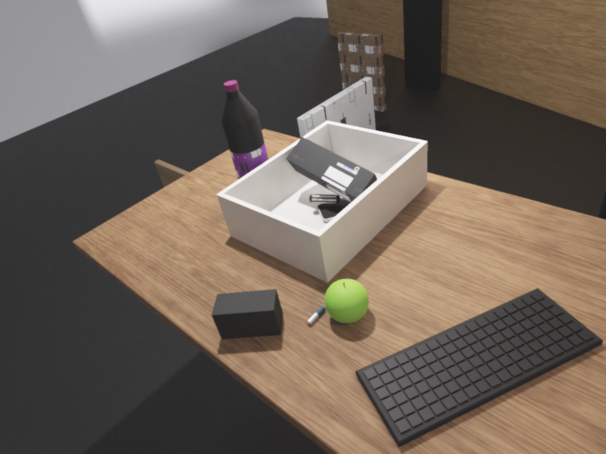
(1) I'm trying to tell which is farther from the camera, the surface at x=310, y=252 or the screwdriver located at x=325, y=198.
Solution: screwdriver located at x=325, y=198
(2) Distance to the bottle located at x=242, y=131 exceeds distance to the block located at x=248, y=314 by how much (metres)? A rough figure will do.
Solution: 0.25
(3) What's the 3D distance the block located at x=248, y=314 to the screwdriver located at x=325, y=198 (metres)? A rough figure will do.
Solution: 0.39
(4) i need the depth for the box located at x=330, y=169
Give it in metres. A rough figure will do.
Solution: 1.03
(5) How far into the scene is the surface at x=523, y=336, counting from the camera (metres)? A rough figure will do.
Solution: 0.71
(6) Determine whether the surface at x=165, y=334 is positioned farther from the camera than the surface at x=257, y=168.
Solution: yes
